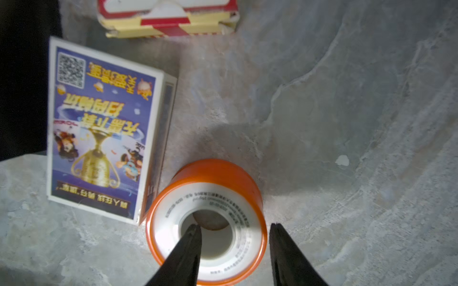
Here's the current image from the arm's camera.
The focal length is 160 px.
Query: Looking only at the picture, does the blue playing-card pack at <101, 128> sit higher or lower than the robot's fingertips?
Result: higher
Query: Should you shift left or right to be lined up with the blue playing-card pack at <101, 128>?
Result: left
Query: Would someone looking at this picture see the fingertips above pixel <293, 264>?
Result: yes
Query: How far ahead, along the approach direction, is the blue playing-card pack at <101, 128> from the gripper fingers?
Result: 2.2 cm
